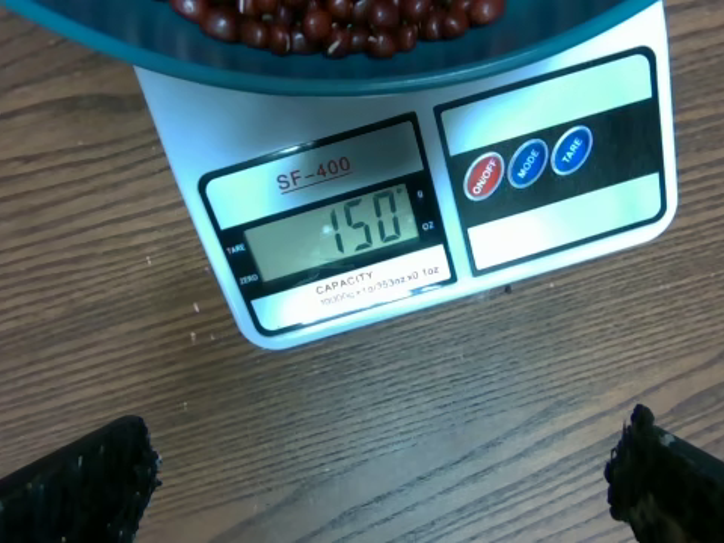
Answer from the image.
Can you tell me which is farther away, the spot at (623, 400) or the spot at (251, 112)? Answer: The spot at (623, 400)
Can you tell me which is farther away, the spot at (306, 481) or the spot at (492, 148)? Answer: The spot at (306, 481)
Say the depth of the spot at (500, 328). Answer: 18 cm
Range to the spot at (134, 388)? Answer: 19 cm
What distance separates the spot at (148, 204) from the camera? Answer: 17 cm
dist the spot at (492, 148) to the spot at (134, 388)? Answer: 15 cm
